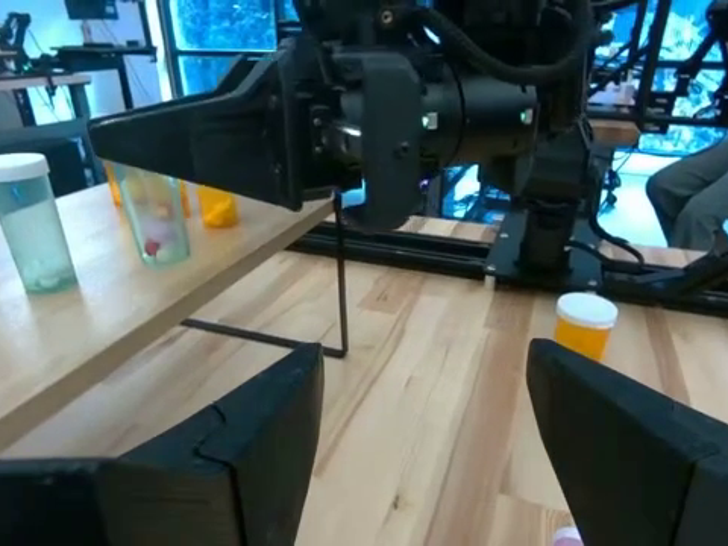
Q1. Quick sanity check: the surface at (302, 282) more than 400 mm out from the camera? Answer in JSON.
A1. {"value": true}

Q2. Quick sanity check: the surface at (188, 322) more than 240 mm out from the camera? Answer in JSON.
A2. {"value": true}

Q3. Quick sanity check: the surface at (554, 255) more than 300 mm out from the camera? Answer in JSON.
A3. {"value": true}

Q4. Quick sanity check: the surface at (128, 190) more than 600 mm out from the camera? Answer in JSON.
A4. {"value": false}

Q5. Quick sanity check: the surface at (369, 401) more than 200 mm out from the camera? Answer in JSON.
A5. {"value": true}

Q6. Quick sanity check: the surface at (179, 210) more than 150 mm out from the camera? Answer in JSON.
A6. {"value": true}

